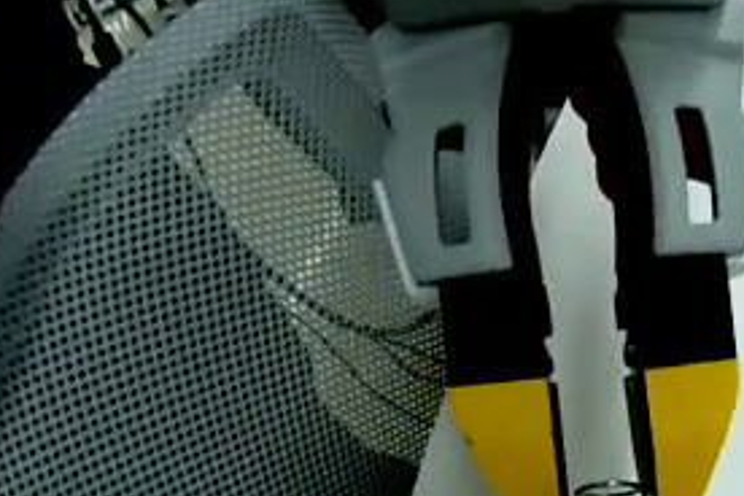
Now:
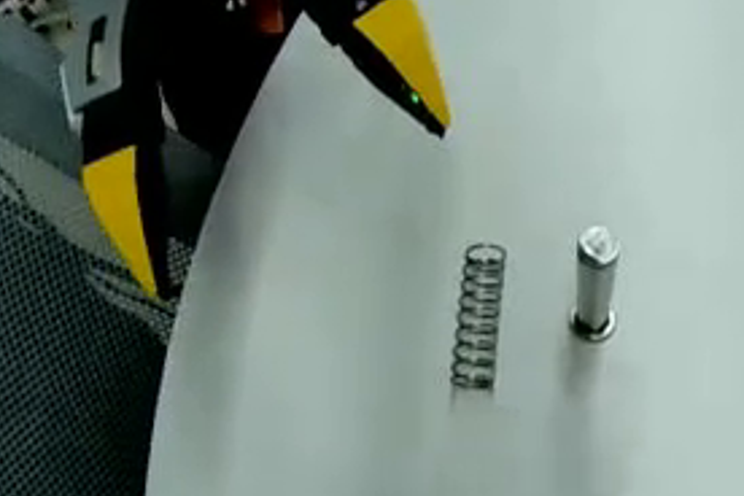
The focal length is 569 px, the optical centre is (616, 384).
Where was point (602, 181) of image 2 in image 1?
out of view
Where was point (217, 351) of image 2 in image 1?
hidden
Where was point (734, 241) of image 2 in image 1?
out of view
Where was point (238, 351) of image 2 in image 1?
hidden
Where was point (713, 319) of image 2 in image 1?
out of view
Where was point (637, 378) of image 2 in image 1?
out of view
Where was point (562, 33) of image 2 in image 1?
out of view
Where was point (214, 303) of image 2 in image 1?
hidden
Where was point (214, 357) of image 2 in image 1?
hidden
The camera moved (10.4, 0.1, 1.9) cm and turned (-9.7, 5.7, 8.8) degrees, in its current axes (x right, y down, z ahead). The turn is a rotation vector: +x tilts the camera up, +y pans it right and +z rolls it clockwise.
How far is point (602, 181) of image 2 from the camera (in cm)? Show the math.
Match in image 1: out of view, so can't triangulate
Estimated depth ≈ 22.3 cm
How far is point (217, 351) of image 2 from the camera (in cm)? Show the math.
Match in image 1: hidden, so can't triangulate
Estimated depth ≈ 19.4 cm
